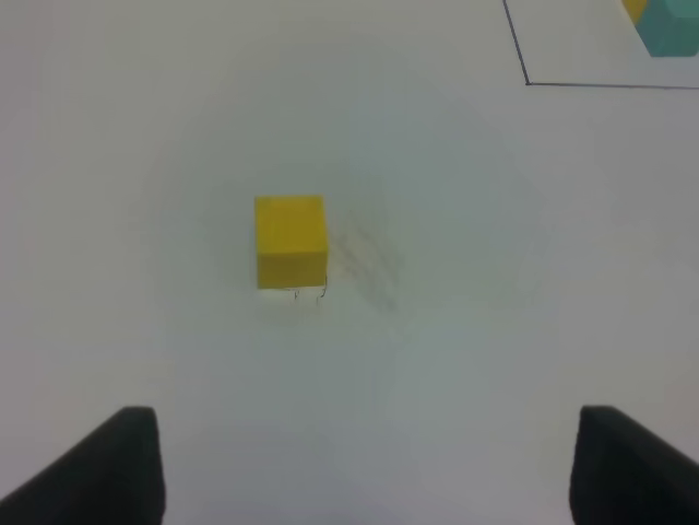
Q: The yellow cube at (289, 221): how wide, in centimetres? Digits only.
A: 3.7
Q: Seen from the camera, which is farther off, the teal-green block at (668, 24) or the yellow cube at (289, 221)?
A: teal-green block
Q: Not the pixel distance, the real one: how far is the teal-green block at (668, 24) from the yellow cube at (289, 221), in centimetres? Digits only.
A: 35.0
